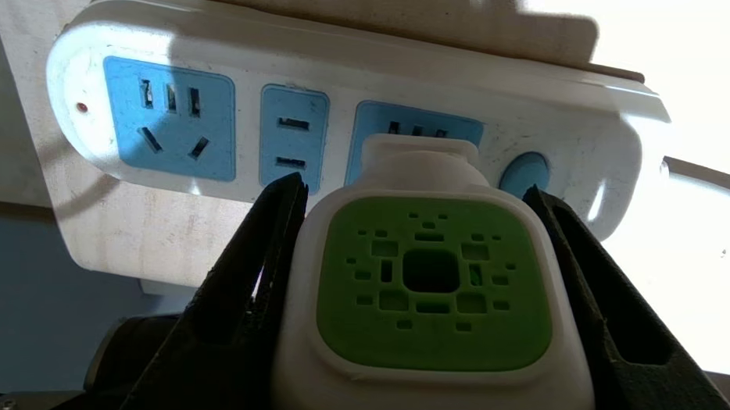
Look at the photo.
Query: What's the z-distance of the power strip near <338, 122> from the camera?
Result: roughly 15.8 centimeters
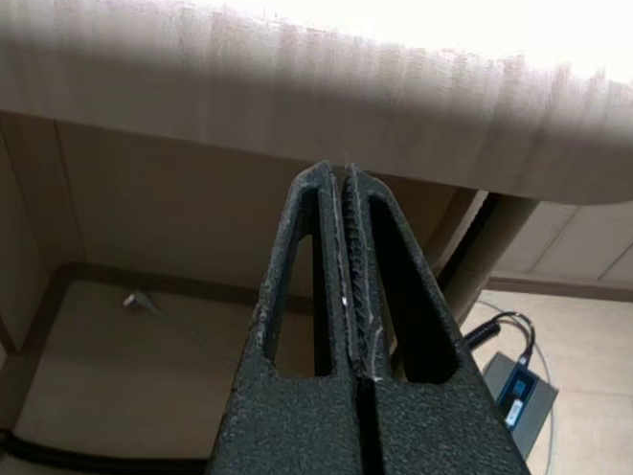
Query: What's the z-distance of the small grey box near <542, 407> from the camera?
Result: roughly 100.5 centimeters
